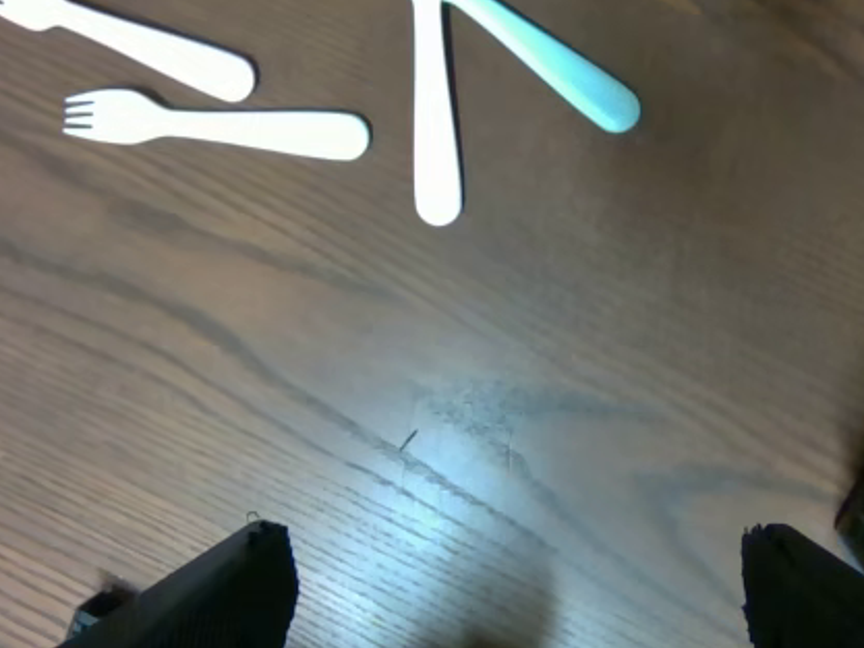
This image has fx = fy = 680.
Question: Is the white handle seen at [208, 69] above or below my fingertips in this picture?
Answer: above

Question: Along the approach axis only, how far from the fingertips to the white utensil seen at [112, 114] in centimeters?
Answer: 27.9 cm

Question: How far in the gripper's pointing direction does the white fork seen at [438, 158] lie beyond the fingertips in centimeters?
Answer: 25.6 cm

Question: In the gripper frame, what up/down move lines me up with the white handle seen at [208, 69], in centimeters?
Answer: up by 3.9 cm

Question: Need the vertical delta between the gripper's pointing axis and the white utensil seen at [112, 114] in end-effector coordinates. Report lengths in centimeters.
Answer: up by 1.8 cm

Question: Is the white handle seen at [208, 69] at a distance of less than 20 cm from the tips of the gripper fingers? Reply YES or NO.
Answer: NO

